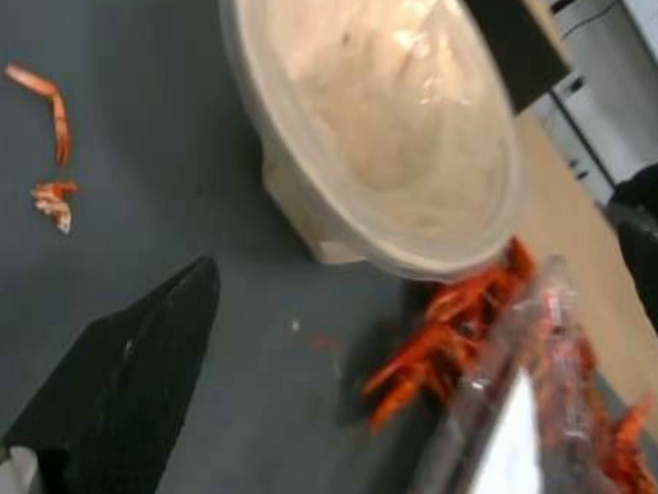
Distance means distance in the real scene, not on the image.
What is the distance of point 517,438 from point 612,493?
109mm

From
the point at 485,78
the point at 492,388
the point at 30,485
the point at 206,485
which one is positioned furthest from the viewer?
the point at 485,78

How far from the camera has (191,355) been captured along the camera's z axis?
109 millimetres

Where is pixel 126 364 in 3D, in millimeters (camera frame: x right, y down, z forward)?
(-34, 15, 85)

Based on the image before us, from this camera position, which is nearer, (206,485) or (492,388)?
(206,485)

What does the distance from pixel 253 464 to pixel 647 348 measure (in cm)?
51.1

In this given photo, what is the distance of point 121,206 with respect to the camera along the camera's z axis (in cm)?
17.9

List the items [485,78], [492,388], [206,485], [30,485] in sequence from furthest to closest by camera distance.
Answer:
[485,78] > [492,388] > [206,485] > [30,485]

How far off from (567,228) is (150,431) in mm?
486

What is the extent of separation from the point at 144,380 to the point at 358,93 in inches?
7.50

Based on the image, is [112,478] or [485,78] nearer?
[112,478]

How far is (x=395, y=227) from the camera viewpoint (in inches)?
6.43

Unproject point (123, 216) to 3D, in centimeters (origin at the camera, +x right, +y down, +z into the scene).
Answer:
(-7.3, -0.8, 17.8)

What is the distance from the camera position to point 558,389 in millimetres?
256

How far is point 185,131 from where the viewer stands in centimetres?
20.8

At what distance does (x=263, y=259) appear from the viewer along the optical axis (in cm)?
21.0

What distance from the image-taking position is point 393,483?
212 millimetres

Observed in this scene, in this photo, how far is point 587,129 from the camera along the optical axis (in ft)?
8.784

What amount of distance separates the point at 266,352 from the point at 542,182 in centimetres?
39.4

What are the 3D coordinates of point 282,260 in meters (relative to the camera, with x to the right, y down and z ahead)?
(-0.020, 0.004, 0.216)

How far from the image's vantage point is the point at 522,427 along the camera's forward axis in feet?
0.723

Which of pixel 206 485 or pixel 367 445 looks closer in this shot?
pixel 206 485

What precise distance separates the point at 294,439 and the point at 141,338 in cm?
11.0
